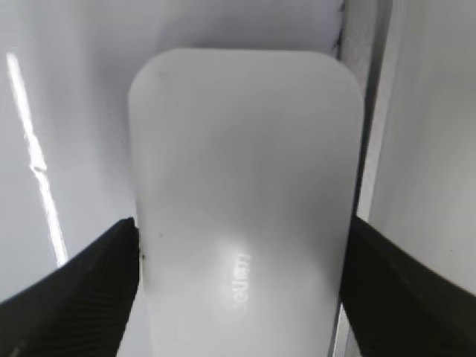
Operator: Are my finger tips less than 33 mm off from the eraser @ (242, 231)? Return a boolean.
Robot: true
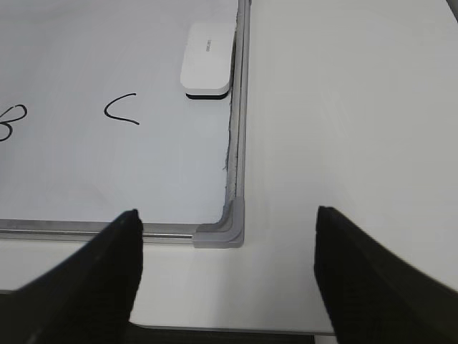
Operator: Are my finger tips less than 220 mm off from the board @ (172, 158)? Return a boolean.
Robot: false
